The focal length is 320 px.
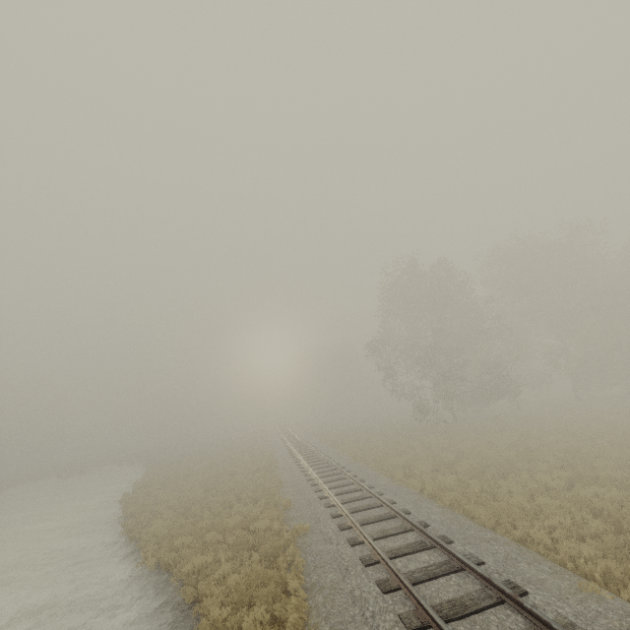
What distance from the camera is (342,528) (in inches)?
404

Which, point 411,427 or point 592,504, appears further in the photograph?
point 411,427

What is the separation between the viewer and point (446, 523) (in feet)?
32.6

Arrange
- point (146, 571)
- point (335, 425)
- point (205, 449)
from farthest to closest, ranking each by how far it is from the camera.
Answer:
point (335, 425)
point (205, 449)
point (146, 571)

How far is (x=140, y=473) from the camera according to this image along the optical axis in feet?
114

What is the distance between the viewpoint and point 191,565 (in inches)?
381

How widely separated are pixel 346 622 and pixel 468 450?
1579 centimetres

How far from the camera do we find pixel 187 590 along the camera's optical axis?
871 cm

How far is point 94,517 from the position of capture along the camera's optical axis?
20.0 m

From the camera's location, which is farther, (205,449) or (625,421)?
(205,449)

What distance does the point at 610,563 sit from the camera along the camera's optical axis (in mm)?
7004

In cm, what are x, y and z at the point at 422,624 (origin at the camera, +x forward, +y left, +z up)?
(563, -193, -554)

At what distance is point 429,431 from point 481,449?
10829 mm

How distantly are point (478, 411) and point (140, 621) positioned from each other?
113 feet

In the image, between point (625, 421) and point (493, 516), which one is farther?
point (625, 421)

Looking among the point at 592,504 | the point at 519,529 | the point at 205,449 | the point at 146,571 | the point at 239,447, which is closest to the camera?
the point at 519,529

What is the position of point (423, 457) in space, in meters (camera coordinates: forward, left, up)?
(19.75, -6.82, -8.92)

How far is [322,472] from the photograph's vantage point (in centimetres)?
1850

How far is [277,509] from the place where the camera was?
13.6 m
